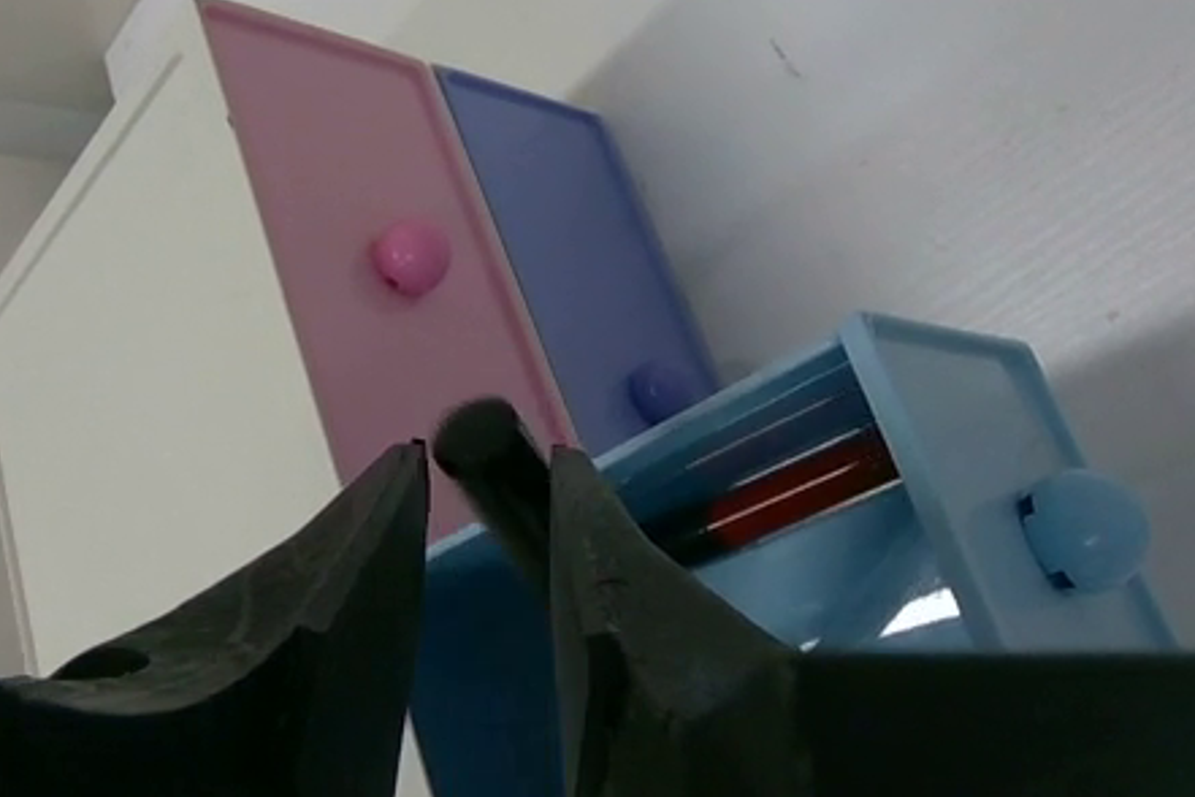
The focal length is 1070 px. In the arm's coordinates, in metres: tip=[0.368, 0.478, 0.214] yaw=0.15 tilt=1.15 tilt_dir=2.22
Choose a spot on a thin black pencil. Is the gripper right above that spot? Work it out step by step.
Thin black pencil: pixel (502, 462)
Where the gripper would land: (483, 478)
Gap right in the picture: about 0.004 m
Gap up in the picture: about 0.002 m
Picture right, in the arm's axes = (cos(yaw), sin(yaw)) = (cos(0.15), sin(0.15)) = (0.989, 0.149)
Picture up, in the arm's axes = (-sin(yaw), cos(yaw)) = (-0.149, 0.989)
Move = gap right * picture right + gap up * picture up = 0.004 * (0.989, 0.149) + 0.002 * (-0.149, 0.989) = (0.004, 0.003) m
Goal = tip + move = (0.368, 0.478) + (0.004, 0.003) = (0.372, 0.481) m
Distance to move = sqrt(0.004^2 + 0.003^2) = 0.005 m
Lined up (within 0.02 m)? 0.005 < 0.02, so yes
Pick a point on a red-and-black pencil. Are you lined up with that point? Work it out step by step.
Red-and-black pencil: pixel (800, 494)
Where the gripper would land: (483, 478)
Gap right in the picture: about -0.011 m, ignoring height (the point only appears right of the landing spot because of the viewpoint)
Gap up in the picture: about -0.007 m
Picture right, in the arm's axes = (cos(yaw), sin(yaw)) = (cos(0.15), sin(0.15)) = (0.989, 0.149)
Picture up, in the arm's axes = (-sin(yaw), cos(yaw)) = (-0.149, 0.989)
Move = gap right * picture right + gap up * picture up = -0.011 * (0.989, 0.149) + (-0.007) * (-0.149, 0.989) = (-0.010, -0.009) m
Goal = tip + move = (0.368, 0.478) + (-0.010, -0.009) = (0.358, 0.469) m
Distance to move = sqrt((-0.010)^2 + (-0.009)^2) = 0.013 m
Lined up (within 0.02 m)? 0.013 < 0.02, so yes
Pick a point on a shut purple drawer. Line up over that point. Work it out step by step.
Shut purple drawer: pixel (583, 239)
Where the gripper would land: (483, 478)
Gap right in the picture: about -0.116 m, ignoring height (the point only appears right of the landing spot because of the viewpoint)
Gap up in the picture: about 0.062 m
Picture right, in the arm's axes = (cos(yaw), sin(yaw)) = (cos(0.15), sin(0.15)) = (0.989, 0.149)
Picture up, in the arm's axes = (-sin(yaw), cos(yaw)) = (-0.149, 0.989)
Move = gap right * picture right + gap up * picture up = -0.116 * (0.989, 0.149) + 0.062 * (-0.149, 0.989) = (-0.124, 0.044) m
Goal = tip + move = (0.368, 0.478) + (-0.124, 0.044) = (0.244, 0.522) m
Distance to move = sqrt((-0.124)^2 + 0.044^2) = 0.132 m
Lined up already (within 0.02 m)? 0.132 >= 0.02, so no
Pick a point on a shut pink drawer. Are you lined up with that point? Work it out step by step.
Shut pink drawer: pixel (353, 280)
Where the gripper would land: (483, 478)
Gap right in the picture: about -0.097 m
Gap up in the picture: about 0.040 m
Picture right, in the arm's axes = (cos(yaw), sin(yaw)) = (cos(0.15), sin(0.15)) = (0.989, 0.149)
Picture up, in the arm's axes = (-sin(yaw), cos(yaw)) = (-0.149, 0.989)
Move = gap right * picture right + gap up * picture up = -0.097 * (0.989, 0.149) + 0.040 * (-0.149, 0.989) = (-0.102, 0.025) m
Goal = tip + move = (0.368, 0.478) + (-0.102, 0.025) = (0.266, 0.503) m
Distance to move = sqrt((-0.102)^2 + 0.025^2) = 0.105 m
Lined up (within 0.02 m)? 0.105 >= 0.02, so no
